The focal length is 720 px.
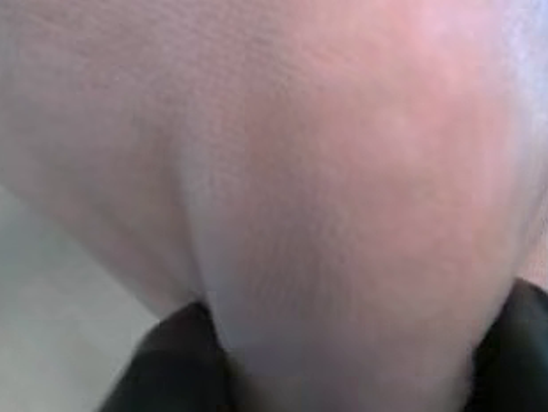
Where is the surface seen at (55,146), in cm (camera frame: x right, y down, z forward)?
(-2.4, -0.7, 7.9)

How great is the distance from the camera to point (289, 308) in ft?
0.223

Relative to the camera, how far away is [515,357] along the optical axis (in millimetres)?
66

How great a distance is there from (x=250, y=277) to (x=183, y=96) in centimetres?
1.8

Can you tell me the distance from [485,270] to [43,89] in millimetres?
48

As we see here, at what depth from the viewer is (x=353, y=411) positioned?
74 millimetres

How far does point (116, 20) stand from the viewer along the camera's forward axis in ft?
0.214

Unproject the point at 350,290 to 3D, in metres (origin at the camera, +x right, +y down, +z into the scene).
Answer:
(0.007, 0.008, 0.065)

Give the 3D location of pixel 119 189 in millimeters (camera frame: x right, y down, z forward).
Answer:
(-17, -2, 77)

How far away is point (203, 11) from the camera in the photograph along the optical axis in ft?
0.205

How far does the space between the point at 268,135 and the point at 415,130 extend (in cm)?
1.3

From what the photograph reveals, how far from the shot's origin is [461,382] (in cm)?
7.3

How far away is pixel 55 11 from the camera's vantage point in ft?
0.223

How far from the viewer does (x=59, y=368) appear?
0.645m

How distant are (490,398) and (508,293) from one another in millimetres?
11

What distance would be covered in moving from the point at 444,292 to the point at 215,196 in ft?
0.076

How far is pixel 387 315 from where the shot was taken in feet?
0.216

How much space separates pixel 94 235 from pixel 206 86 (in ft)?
0.108
